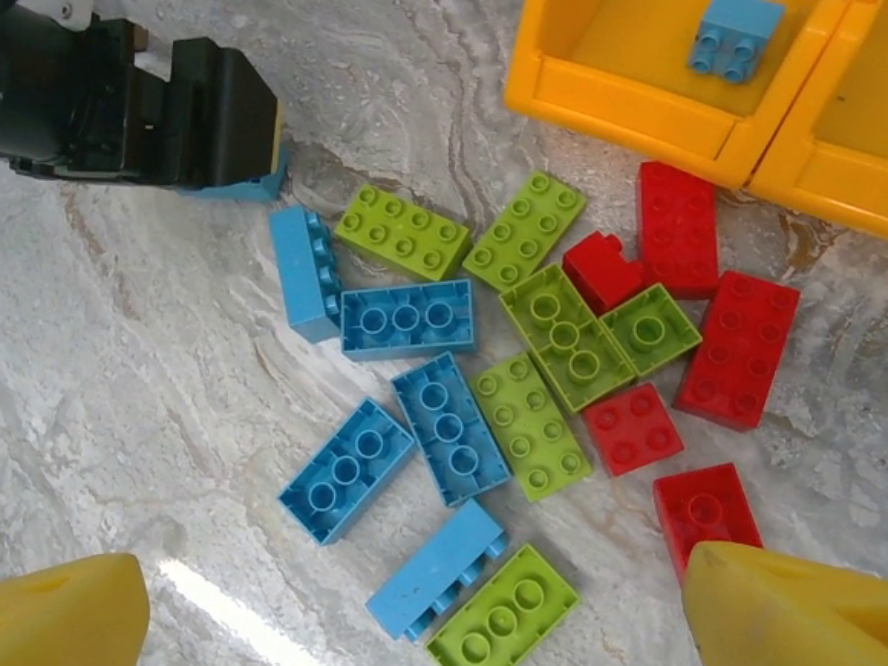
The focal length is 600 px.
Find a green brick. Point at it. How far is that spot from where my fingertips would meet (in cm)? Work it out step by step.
Where the fingertips would meet: pixel (414, 576), depth ≈ 9.3 cm
Green brick: pixel (525, 597), depth ≈ 25.7 cm
Forward = object depth − fingertip depth = 25.7 − 9.3 = 16.4 cm
Right of the fingertips ≈ 5.0 cm
Down from the fingertips ≈ 7.2 cm
Straight-line distance = √(forward² + right² + down²) = √(16.4² + 5.0² + 7.2²) = 18.6 cm
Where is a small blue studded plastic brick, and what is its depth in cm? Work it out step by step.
Pixel: (352, 467)
Edge pixels: (302, 524), (395, 421)
Span in the image = √((395 − 302)² + (524 − 421)²) = 139 px
Physical span ≈ 6.4 cm
Distance = focal length × physical span ÷ span in the image = 600 × 6.4 ÷ 139 = 27.6 cm
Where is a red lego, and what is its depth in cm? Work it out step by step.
Pixel: (728, 383)
Edge pixels: (713, 422), (760, 281)
Span in the image = √((760 − 713)² + (422 − 281)²) = 149 px
Physical span ≈ 6.5 cm
Distance = focal length × physical span ÷ span in the image = 600 × 6.5 ÷ 149 = 26.2 cm
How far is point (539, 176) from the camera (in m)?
0.301
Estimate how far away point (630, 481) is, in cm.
26.8
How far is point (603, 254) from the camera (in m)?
0.265
